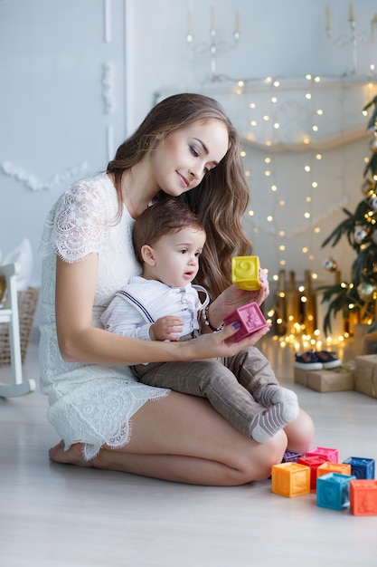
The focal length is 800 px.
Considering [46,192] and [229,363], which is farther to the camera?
[46,192]

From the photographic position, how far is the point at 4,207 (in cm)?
468

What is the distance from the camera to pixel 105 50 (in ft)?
14.7

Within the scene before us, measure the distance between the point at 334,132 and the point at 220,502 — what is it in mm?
3101

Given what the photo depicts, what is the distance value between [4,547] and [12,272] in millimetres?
1738

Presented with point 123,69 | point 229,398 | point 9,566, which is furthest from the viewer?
point 123,69

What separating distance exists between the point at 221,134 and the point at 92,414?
0.79 metres

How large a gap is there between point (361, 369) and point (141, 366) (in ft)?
4.22

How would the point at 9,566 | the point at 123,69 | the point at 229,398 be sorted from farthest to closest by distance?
the point at 123,69 > the point at 229,398 > the point at 9,566

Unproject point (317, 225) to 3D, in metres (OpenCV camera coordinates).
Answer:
(0.76, -0.34, 4.74)

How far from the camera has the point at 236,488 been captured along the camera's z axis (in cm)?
201

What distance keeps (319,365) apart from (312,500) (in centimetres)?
140

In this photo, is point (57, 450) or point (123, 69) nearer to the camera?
point (57, 450)

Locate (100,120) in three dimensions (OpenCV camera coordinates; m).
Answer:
(-0.50, -0.92, 4.53)

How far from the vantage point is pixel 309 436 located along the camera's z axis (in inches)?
85.4

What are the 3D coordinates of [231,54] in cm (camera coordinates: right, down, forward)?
(26, -137, 481)

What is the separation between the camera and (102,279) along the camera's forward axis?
6.93 feet

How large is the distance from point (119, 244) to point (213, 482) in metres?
0.66

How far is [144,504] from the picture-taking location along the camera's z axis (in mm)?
1895

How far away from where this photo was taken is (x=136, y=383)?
6.89ft

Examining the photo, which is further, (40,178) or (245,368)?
(40,178)

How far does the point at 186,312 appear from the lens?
7.03ft

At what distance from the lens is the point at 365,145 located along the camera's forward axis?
4.62 meters
